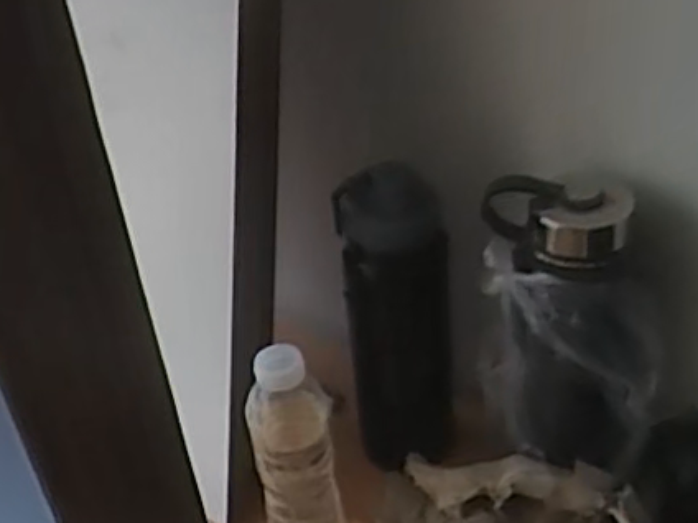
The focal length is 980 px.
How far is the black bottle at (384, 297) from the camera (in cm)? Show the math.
Edge pixels: (392, 161), (430, 461)
Physical size: about 22.8 cm
Size in pixels = sqrt((430 - 392)^2 + (461 - 161)^2) = 302 px
Depth = focal length * physical size / size in pixels = 980 * 22.8 / 302 = 74.0 cm
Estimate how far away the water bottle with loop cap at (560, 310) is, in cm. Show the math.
Edge pixels: (556, 181), (571, 467)
Physical size: about 19.5 cm
Size in pixels = sqrt((571 - 556)^2 + (467 - 181)^2) = 286 px
Depth = focal length * physical size / size in pixels = 980 * 19.5 / 286 = 66.8 cm
